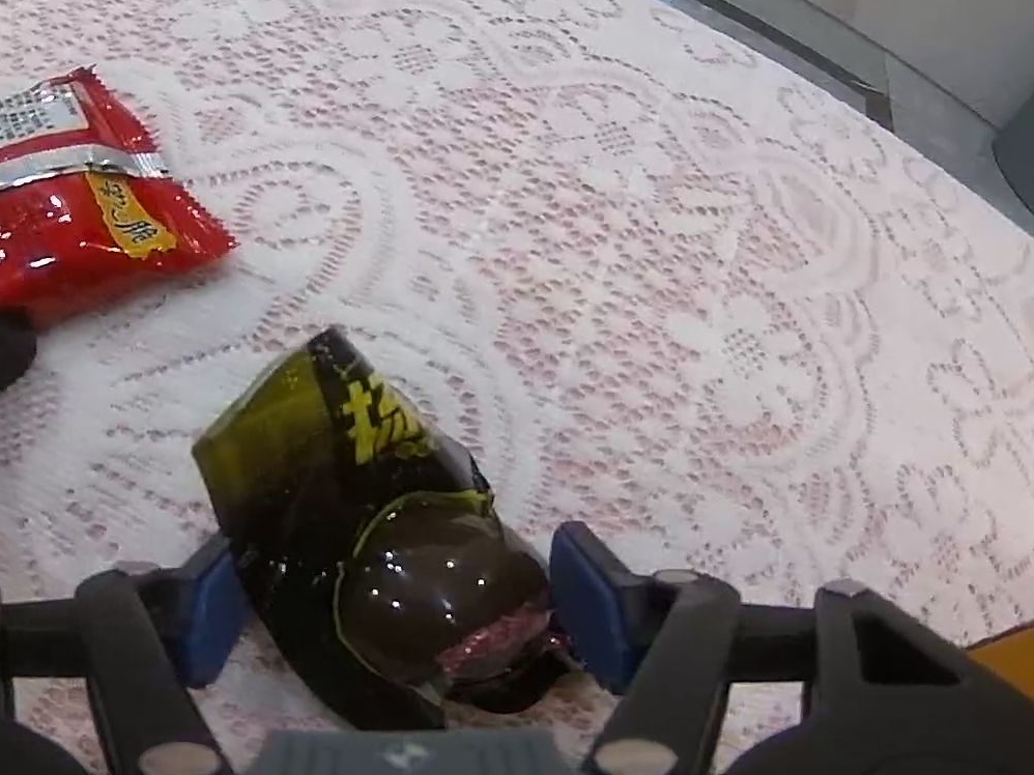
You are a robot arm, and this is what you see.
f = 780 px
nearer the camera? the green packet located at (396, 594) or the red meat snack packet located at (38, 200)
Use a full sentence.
Between the green packet located at (396, 594) and the red meat snack packet located at (38, 200), the lens is nearest to the green packet.
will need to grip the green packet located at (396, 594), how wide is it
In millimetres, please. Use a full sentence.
Width-wise, the green packet located at (396, 594) comes in at 47 millimetres.
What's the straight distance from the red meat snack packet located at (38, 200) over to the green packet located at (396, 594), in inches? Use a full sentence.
The Euclidean distance from the red meat snack packet located at (38, 200) to the green packet located at (396, 594) measures 5.1 inches.
